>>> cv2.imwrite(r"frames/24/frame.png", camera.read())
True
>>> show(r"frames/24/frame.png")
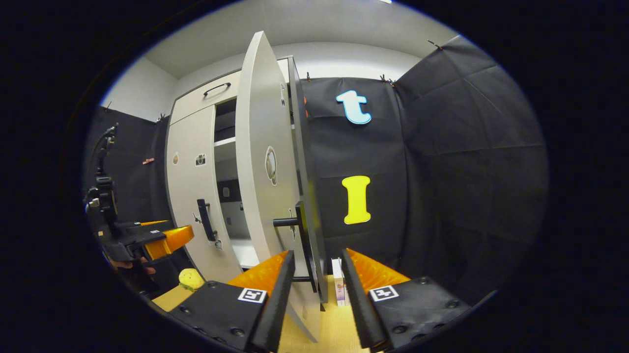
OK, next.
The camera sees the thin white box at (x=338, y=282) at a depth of 11.7 inches.
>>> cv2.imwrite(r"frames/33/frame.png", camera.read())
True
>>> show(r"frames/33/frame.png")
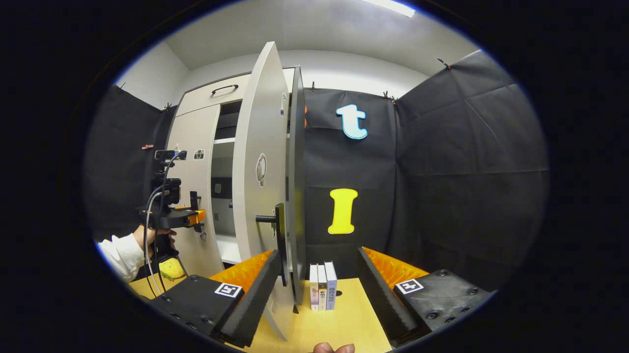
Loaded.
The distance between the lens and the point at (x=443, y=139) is 16.6 inches.
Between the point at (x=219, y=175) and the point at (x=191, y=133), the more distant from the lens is the point at (x=219, y=175).
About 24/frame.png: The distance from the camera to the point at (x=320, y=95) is 25.8 inches.
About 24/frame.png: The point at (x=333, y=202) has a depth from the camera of 26.8 inches.
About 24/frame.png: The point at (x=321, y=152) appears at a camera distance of 26.3 inches.
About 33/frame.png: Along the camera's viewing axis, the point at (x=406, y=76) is 31.1 inches out.
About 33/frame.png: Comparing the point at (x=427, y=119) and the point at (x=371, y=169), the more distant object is the point at (x=371, y=169).
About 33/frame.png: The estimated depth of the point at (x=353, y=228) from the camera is 27.9 inches.
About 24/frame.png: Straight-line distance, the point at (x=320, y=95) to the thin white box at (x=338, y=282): 32.3 inches.
